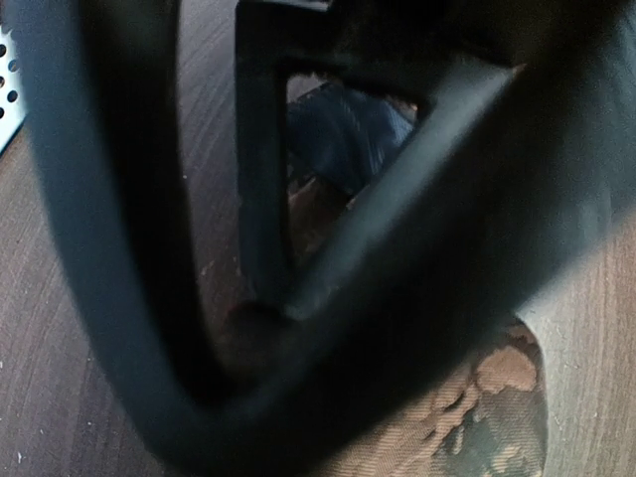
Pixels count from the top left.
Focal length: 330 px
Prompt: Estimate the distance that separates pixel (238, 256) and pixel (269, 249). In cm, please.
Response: 5.2 cm.

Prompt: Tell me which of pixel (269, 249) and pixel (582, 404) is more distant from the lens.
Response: Pixel (582, 404).

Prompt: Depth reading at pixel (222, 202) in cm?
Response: 13.1 cm.

